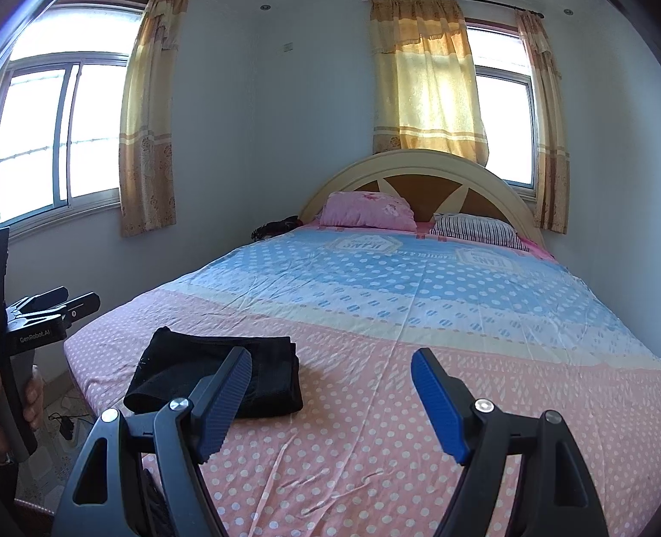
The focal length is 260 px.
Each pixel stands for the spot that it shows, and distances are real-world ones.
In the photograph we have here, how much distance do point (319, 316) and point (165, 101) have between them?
5.397 feet

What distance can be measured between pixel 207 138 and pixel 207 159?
0.561ft

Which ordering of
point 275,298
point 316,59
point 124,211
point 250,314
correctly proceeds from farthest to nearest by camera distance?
point 316,59 → point 124,211 → point 275,298 → point 250,314

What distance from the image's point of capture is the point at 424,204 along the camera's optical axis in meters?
1.803

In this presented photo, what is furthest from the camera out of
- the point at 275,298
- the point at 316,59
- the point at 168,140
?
the point at 316,59

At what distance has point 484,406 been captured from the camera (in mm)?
66

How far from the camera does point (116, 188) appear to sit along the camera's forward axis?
1.131 m

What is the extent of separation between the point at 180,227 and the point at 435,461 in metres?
1.849

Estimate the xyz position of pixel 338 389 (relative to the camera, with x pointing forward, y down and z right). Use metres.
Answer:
(0.380, 0.189, 0.012)

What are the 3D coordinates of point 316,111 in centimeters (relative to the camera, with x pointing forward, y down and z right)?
(194.3, -132.4, -11.2)

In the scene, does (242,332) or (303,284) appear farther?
(303,284)

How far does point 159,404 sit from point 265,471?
0.607ft

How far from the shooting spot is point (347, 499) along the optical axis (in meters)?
0.200

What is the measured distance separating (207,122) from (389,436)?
214.2 cm

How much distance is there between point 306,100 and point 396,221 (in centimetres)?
138.2

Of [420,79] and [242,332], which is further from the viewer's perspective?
[420,79]

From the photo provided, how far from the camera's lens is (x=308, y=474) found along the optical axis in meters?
0.235

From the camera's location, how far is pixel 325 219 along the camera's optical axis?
5.425ft

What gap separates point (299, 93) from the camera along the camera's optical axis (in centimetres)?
193.5

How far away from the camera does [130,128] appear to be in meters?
1.046

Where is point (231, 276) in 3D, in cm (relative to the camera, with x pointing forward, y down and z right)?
(84.6, 2.4, -33.5)

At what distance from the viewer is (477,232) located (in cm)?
140.9

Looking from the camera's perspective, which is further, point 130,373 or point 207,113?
point 207,113
